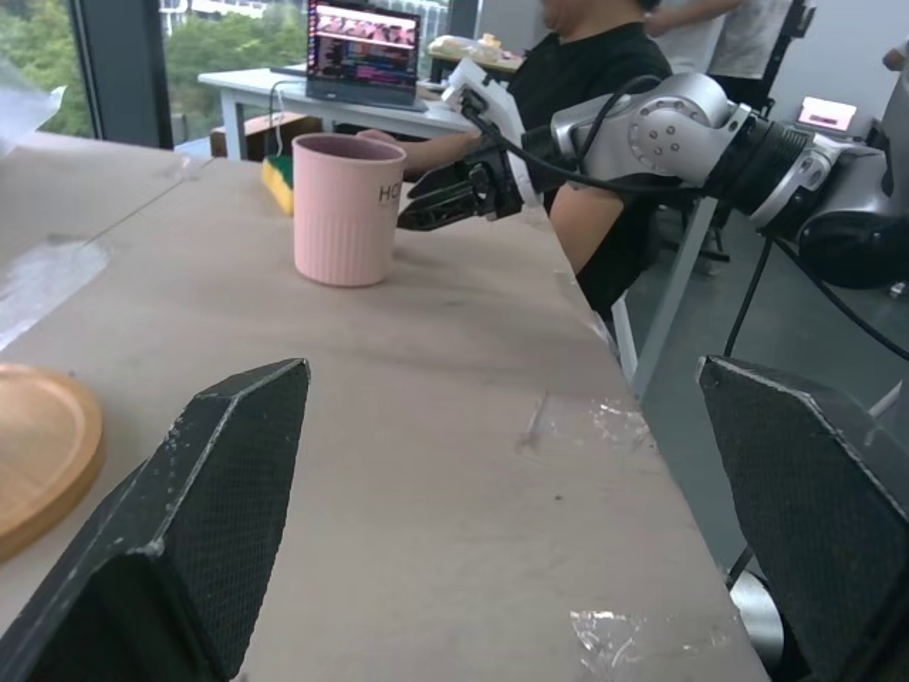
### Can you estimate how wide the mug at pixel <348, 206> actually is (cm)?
It measures about 7.1 cm.

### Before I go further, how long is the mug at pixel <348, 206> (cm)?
It measures roughly 10.9 cm.

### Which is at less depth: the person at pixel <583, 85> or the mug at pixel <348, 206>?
The mug, I think.

